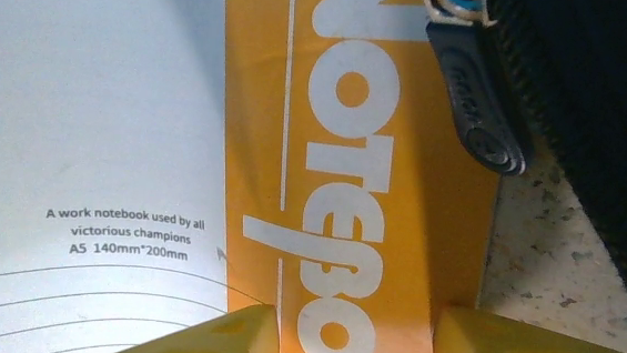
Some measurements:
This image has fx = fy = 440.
left/right distance from the fingertips to the book 1.6 in left.
In this image, how far are the gripper's fingertips from the orange notebook? About 1.0 in.
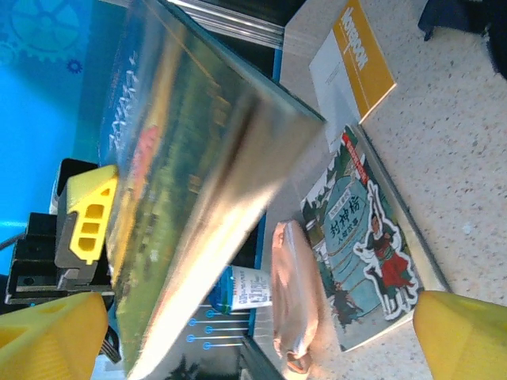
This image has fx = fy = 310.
left/right distance from the fingertips to the book at pixel x=375, y=261 5.1 in right.
